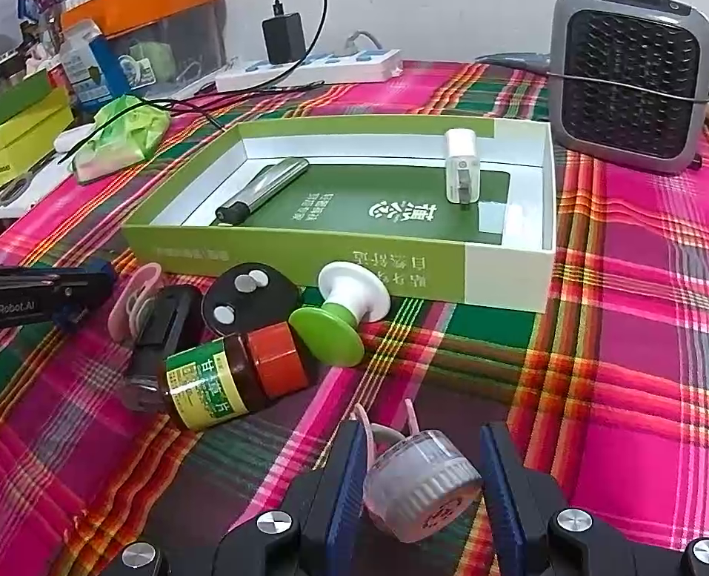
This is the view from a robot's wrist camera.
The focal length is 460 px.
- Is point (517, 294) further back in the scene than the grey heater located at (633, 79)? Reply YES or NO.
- NO
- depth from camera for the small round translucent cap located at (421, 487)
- around 0.099 m
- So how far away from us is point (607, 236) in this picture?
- around 0.227 m
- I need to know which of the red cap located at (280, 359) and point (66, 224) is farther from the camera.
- point (66, 224)
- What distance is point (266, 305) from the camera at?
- around 0.207 m
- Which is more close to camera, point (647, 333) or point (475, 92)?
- point (647, 333)
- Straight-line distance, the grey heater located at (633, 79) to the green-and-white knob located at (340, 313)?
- around 0.249 m
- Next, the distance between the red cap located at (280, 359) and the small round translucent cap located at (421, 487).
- around 0.083 m
